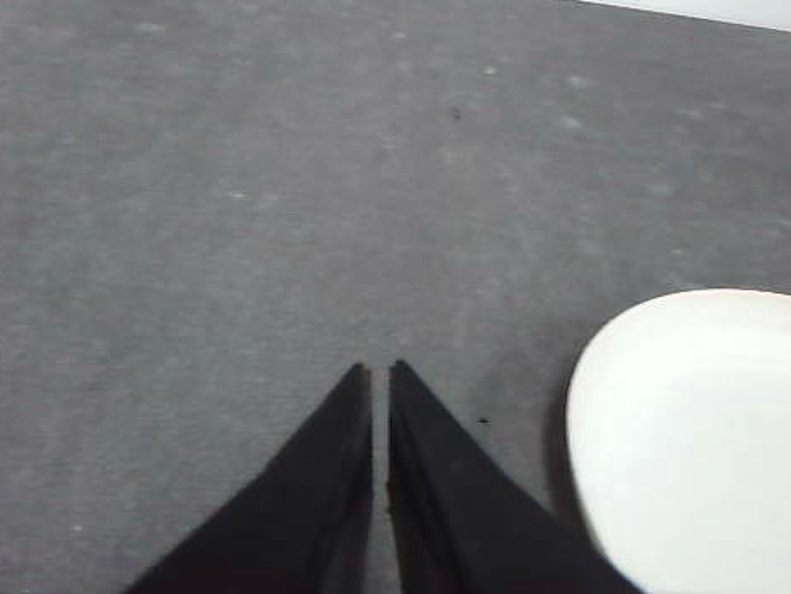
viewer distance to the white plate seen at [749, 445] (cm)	28
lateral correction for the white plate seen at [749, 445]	right
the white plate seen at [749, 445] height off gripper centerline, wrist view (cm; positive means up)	-11
